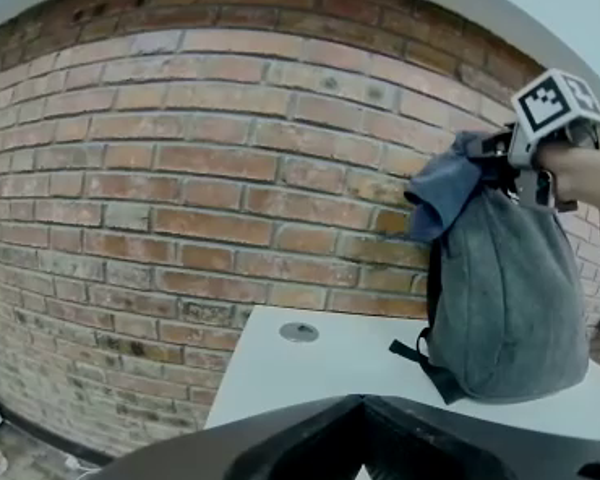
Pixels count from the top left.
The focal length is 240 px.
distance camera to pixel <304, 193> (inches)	17.9
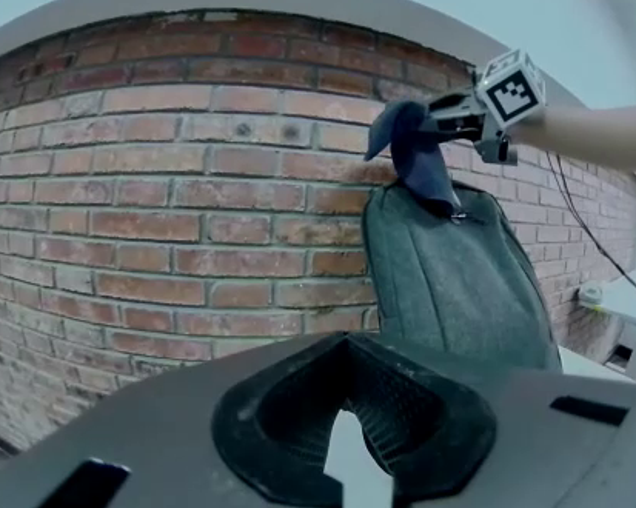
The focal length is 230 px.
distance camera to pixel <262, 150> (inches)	14.8
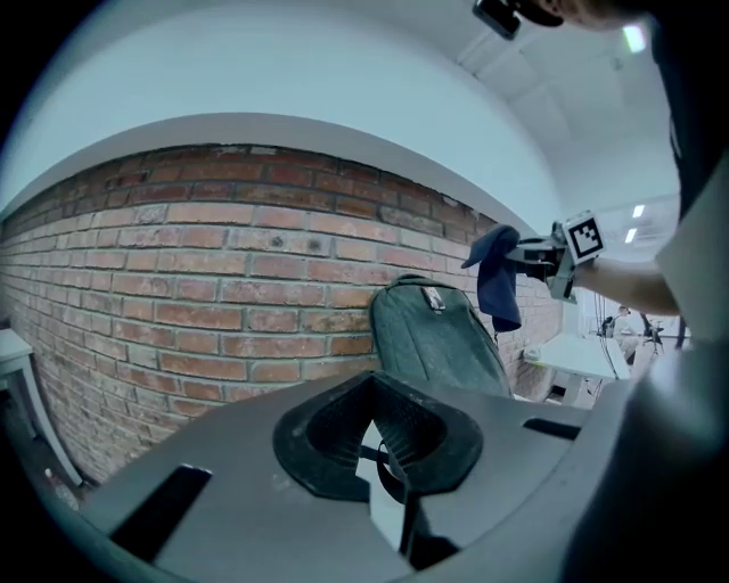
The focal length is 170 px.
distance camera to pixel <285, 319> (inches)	13.9
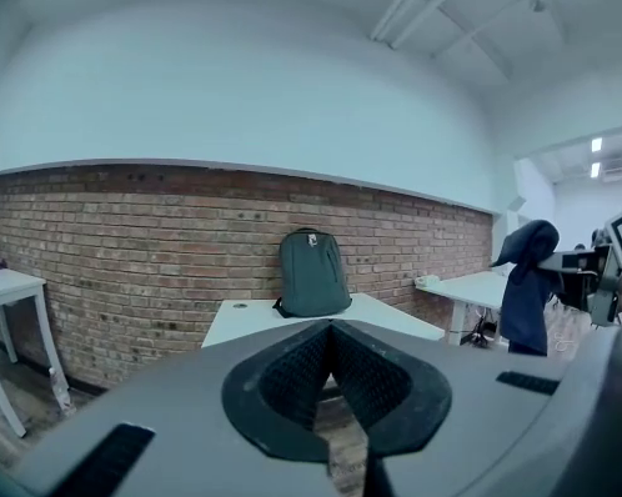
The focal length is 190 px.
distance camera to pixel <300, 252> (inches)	34.8
